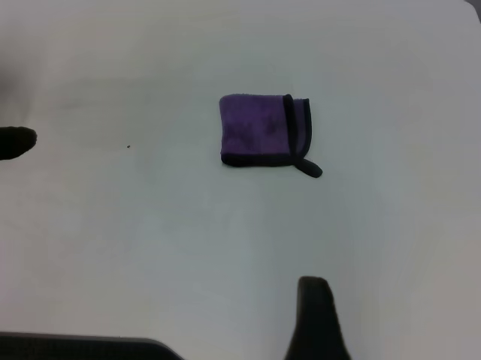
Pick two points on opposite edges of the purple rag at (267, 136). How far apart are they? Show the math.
Real size ~ 11.5 cm
Opposite edges: (222, 136), (311, 136)
Size in pixels = 311 - 222 = 89 px
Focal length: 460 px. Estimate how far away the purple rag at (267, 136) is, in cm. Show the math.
Depth = focal length * real size / size in pixels = 460 * 11.5 / 89 = 59.4 cm
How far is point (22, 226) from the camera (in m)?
0.534
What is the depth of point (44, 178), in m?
0.569
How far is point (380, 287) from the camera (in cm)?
48.8
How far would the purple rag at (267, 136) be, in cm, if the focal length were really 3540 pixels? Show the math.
Depth = focal length * real size / size in pixels = 3540 * 11.5 / 89 = 457.4 cm
